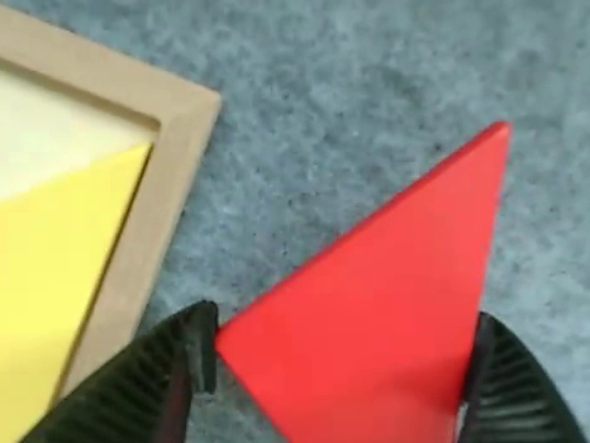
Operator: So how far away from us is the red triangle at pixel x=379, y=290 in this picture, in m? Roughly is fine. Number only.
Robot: 0.11
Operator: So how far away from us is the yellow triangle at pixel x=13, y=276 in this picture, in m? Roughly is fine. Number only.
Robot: 0.12
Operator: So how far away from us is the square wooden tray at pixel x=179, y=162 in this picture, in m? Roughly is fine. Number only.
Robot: 0.12
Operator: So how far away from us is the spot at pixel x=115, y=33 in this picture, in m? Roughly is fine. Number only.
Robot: 0.12
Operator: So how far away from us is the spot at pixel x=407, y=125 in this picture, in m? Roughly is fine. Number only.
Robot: 0.13
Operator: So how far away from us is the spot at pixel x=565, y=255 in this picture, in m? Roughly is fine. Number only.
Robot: 0.14
